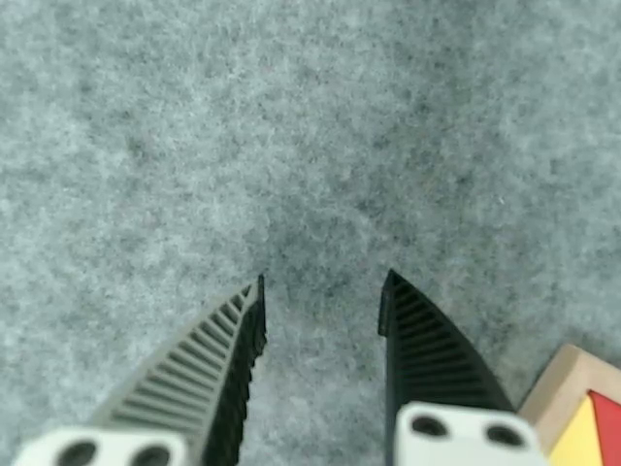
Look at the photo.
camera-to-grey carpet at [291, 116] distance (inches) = 5.0
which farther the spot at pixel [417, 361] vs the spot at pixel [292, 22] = spot at pixel [292, 22]
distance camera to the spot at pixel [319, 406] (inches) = 5.5
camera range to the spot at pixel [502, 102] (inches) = 5.2
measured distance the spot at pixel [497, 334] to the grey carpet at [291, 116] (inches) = 3.8
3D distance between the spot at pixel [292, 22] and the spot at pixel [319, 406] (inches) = 4.5
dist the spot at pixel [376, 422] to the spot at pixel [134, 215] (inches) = 3.9
